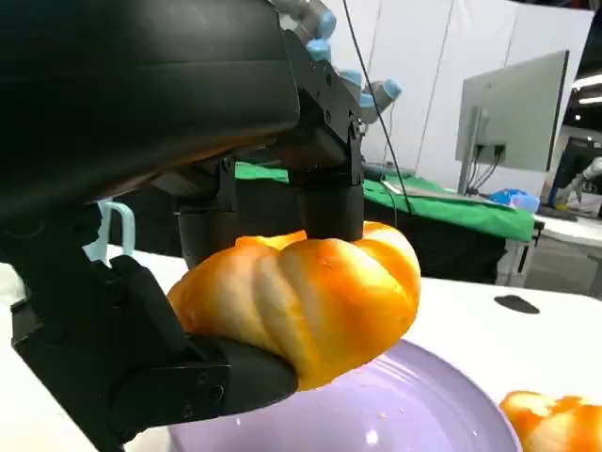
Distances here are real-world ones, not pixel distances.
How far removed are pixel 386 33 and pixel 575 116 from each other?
11.069 feet

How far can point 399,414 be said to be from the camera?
0.243 metres

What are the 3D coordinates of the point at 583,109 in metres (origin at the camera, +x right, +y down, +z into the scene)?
(3.040, -1.295, 4.009)

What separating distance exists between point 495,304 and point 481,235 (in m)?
0.386

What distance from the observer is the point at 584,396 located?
307mm

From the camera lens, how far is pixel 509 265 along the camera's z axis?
0.869 metres

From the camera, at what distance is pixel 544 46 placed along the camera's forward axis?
1897 mm

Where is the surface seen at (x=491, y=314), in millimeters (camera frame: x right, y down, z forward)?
(233, 110, 463)

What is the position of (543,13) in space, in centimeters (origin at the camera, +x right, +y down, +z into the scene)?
(120.4, -109.0, 185.9)

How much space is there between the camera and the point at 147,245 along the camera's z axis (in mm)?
811

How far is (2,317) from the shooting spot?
0.955 feet

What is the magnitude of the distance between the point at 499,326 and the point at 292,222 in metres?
0.480

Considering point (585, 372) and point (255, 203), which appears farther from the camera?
point (255, 203)

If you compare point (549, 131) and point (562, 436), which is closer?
point (562, 436)

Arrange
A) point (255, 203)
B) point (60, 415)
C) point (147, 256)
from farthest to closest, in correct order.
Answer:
1. point (255, 203)
2. point (147, 256)
3. point (60, 415)

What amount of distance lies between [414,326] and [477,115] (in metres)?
1.232

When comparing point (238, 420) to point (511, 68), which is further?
point (511, 68)

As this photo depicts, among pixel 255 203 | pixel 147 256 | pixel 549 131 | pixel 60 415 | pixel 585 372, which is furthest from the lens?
pixel 549 131

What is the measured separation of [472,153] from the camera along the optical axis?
55.70 inches

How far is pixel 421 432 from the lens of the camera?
0.748 ft

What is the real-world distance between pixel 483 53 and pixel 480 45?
4.0 centimetres

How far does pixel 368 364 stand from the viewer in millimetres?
290

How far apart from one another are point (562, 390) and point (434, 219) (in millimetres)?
555
